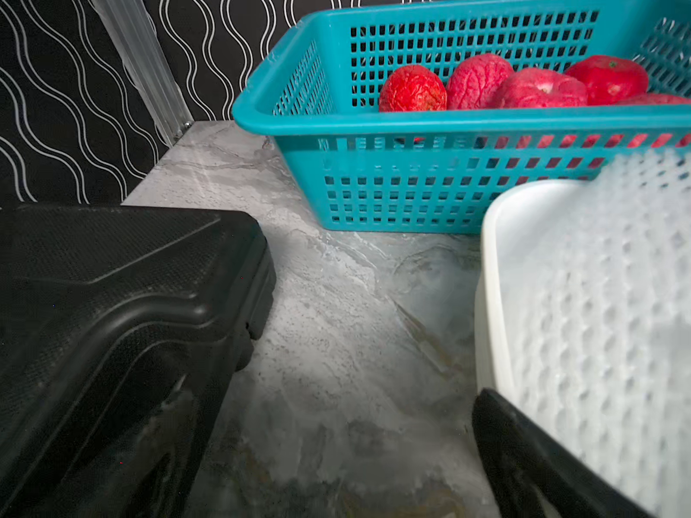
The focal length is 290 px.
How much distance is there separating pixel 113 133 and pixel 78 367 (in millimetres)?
338

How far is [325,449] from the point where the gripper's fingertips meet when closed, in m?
0.065

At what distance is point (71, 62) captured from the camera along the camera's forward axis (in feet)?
0.923

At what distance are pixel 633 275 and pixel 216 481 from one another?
0.193 m

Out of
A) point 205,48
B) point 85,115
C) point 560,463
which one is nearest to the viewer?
point 560,463

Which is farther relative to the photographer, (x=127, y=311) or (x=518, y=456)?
(x=127, y=311)

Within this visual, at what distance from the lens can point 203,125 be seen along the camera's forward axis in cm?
39.2

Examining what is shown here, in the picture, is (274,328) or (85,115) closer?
(274,328)

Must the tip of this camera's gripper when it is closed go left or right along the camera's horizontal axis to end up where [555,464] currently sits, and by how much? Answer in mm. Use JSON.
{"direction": "right", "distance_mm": 50}

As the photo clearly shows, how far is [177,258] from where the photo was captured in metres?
0.144

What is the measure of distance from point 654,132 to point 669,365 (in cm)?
9.5

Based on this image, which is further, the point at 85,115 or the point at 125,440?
the point at 85,115

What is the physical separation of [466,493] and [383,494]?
36mm

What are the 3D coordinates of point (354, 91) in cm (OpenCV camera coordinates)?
(1.0, -19.2, 34.5)

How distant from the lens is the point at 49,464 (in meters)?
0.100

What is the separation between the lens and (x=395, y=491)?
13.6 centimetres

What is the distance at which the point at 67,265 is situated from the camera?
147 mm

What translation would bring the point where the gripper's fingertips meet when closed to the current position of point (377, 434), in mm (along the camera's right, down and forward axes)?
(19, 36, 52)

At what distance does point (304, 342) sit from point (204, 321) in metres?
0.070

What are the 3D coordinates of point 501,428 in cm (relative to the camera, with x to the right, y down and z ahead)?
(4.4, 4.5, 8.5)

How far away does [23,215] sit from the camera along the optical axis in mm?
173

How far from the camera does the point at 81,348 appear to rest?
0.383 feet

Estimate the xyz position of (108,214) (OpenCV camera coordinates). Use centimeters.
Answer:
(-14.5, -2.6, 17.2)

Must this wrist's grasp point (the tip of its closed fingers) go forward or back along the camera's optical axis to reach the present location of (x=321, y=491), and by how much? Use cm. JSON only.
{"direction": "forward", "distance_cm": 4.0}

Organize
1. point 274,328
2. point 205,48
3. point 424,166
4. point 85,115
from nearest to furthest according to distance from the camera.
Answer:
point 424,166 → point 274,328 → point 85,115 → point 205,48

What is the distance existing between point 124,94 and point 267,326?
357 mm

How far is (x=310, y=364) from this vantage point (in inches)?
6.84
